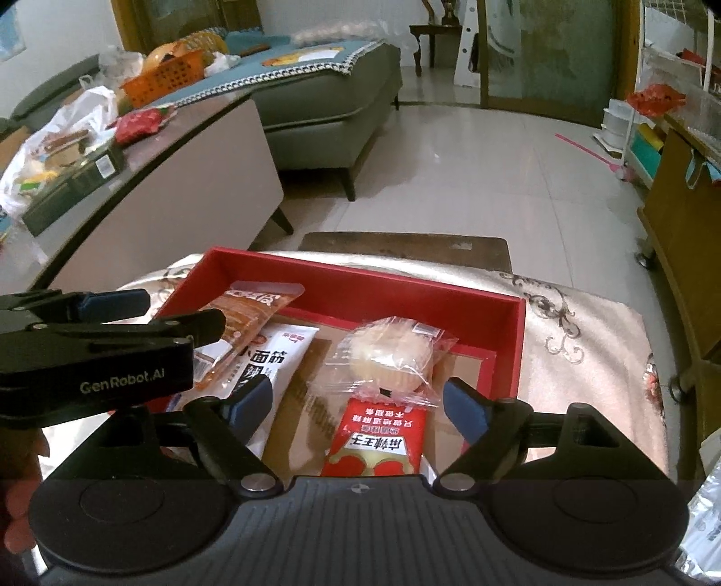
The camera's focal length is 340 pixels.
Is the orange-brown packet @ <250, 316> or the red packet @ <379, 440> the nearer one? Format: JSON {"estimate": "red packet"}
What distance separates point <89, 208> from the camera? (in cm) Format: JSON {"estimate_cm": 32.4}
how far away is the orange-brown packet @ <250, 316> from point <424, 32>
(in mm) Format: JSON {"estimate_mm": 2391}
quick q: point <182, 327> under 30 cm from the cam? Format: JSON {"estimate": true}
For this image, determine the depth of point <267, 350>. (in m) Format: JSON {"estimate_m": 0.255}
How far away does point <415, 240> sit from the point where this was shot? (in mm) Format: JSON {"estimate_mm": 416}
